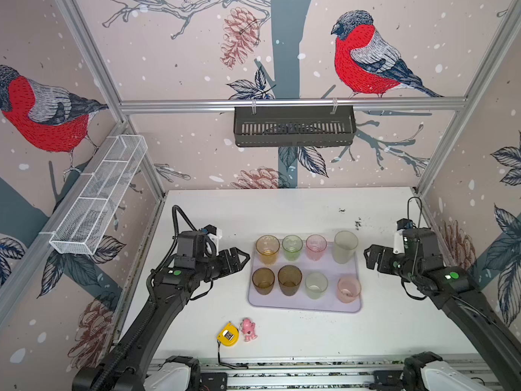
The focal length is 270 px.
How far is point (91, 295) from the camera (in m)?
0.83
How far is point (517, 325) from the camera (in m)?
0.77
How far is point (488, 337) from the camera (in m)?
0.45
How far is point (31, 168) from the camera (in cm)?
63.2
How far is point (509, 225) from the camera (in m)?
0.78
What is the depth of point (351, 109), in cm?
91.3
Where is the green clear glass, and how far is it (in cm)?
(292, 245), 100.2 cm
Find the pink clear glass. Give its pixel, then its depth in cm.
(316, 246), 102.1 cm
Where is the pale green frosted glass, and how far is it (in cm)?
(345, 242), 93.1 cm
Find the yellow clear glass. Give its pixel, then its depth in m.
(267, 246), 0.953 m
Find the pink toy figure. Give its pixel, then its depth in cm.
(247, 326), 83.0 cm
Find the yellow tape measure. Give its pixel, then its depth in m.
(228, 335), 0.815 m
